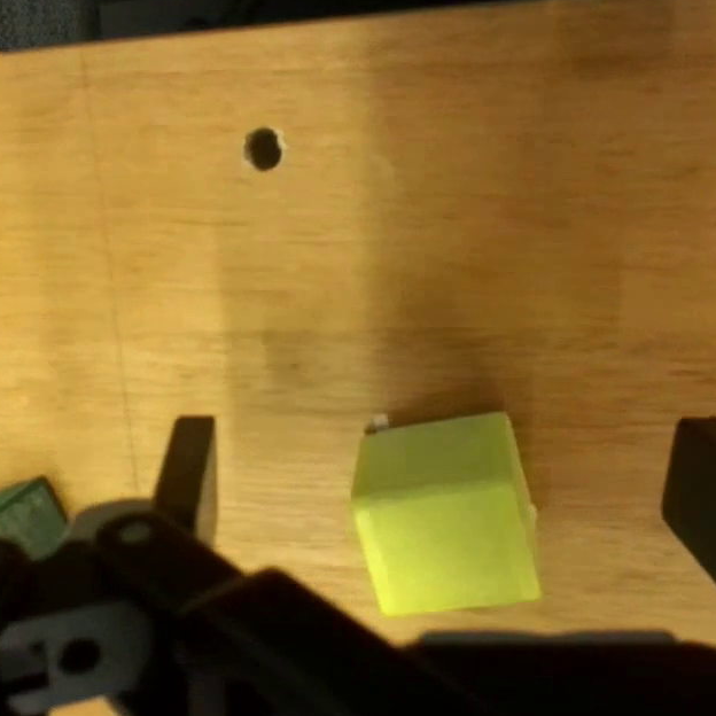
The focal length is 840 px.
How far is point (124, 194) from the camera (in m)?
0.199
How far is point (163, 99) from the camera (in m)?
0.190
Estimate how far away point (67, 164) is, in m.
0.200
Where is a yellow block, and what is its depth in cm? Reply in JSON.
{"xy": [449, 534], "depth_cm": 16.6}
